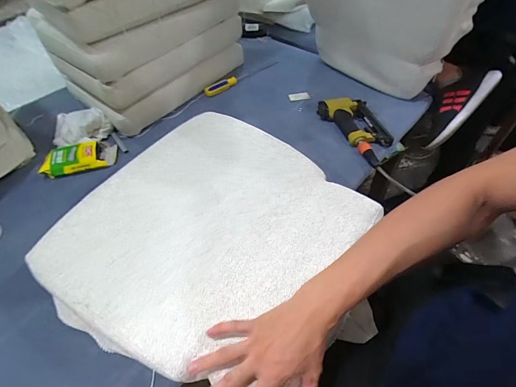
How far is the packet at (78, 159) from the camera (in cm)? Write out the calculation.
Opposite edges: (40, 167), (118, 150)
Actual span ≈ 20.6 cm
Apparent span = √((118 - 40)² + (167 - 150)²) = 80 px
Focal length ≈ 300 px
Distance = focal length × actual span / apparent span = 300 × 20.6 / 80 = 77.2 cm
